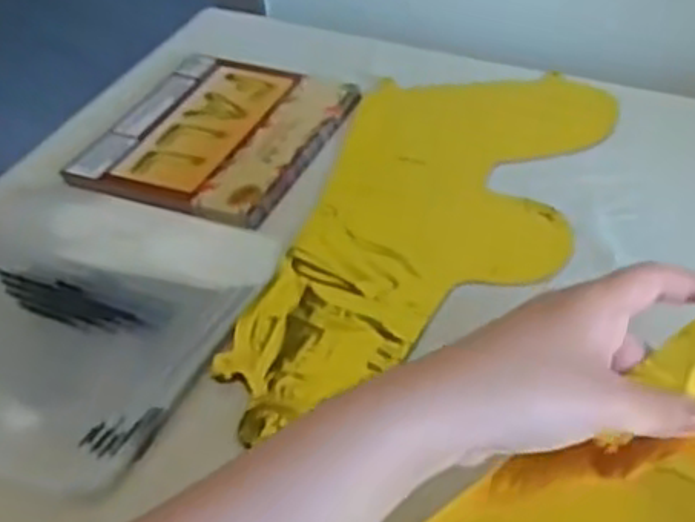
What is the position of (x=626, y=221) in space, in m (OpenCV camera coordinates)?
(0.213, -0.030, 0.713)

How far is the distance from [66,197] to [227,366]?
0.21m

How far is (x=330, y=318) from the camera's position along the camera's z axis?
668mm

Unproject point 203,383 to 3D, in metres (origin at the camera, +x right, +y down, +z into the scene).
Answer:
(-0.086, 0.074, 0.622)

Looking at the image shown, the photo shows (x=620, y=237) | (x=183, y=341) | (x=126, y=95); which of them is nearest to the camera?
(x=183, y=341)

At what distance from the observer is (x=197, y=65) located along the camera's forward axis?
0.90m

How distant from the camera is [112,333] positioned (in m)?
0.65

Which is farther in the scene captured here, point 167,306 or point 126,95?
point 126,95

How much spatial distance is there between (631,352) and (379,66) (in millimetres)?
527

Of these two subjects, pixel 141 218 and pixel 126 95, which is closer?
pixel 141 218

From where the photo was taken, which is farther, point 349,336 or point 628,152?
point 628,152

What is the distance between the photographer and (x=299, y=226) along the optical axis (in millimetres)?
734

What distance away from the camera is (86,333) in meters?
0.65

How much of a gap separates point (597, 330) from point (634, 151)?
0.42 m

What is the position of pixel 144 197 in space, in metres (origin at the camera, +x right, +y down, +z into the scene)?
(-0.148, -0.049, 0.757)

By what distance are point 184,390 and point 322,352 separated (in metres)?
0.09

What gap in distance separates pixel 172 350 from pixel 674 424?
0.33 metres

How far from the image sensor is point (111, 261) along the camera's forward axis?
27.26 inches

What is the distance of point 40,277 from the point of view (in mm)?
688

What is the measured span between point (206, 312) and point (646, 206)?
337 millimetres

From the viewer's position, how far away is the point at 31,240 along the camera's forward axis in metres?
0.72

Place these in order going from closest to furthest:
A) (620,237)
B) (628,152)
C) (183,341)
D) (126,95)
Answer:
(183,341)
(620,237)
(628,152)
(126,95)

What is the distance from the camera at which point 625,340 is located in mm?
422
